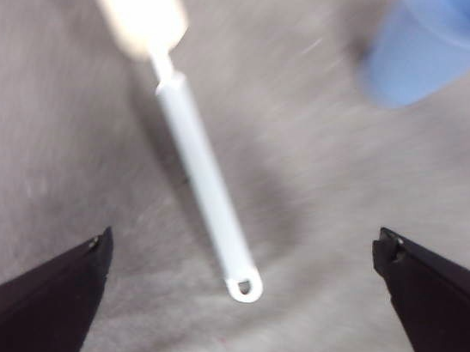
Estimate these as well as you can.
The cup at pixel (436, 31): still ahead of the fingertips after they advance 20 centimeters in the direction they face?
No.
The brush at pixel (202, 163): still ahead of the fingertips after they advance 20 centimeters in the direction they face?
No.
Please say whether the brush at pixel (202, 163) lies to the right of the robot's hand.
No.
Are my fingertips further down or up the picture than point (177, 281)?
The fingertips are further up in the picture.
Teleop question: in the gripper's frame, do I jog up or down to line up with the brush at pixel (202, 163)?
You'd move down.
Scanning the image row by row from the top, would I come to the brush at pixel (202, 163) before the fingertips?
Yes.
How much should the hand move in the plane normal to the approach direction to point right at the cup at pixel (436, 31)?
Shift 12.2 centimeters right and 6.3 centimeters up.
